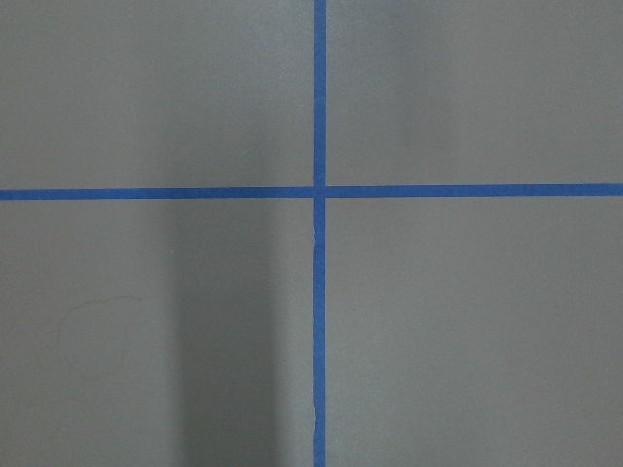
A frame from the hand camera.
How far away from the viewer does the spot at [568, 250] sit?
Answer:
Approximately 37.8 centimetres
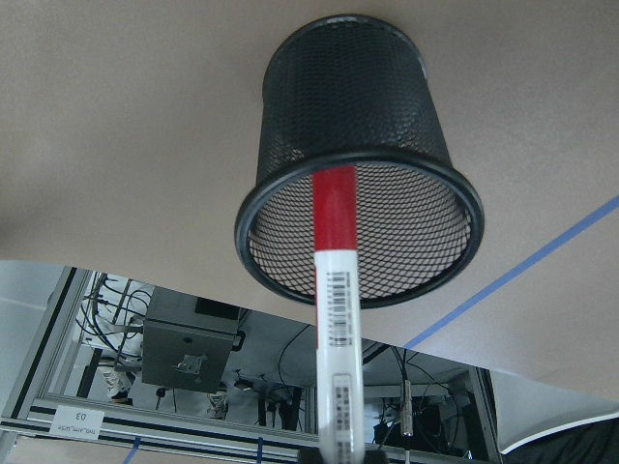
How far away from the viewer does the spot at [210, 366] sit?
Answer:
Approximately 167.5 centimetres
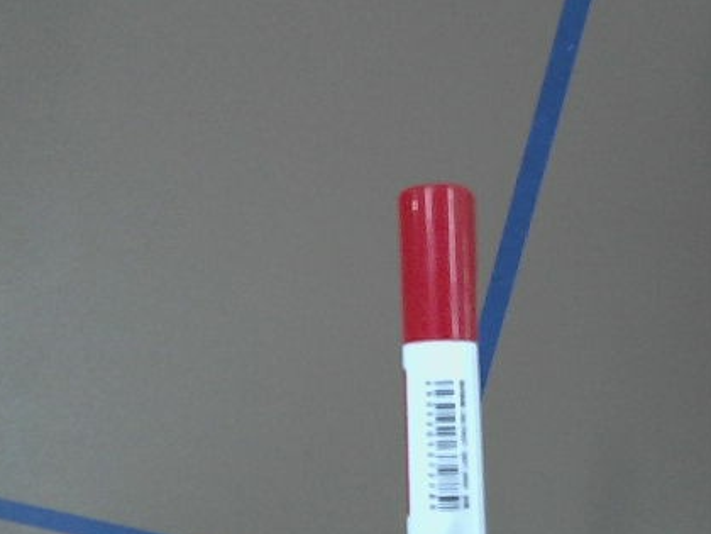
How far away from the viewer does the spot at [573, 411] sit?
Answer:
Approximately 34.4 centimetres
